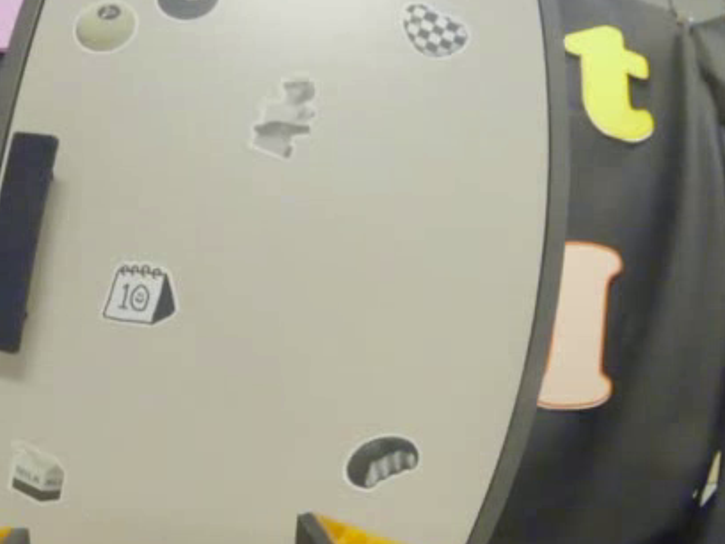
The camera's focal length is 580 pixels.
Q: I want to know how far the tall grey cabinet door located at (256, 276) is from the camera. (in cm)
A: 32
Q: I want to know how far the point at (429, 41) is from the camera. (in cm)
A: 35
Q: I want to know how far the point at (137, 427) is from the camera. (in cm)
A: 31
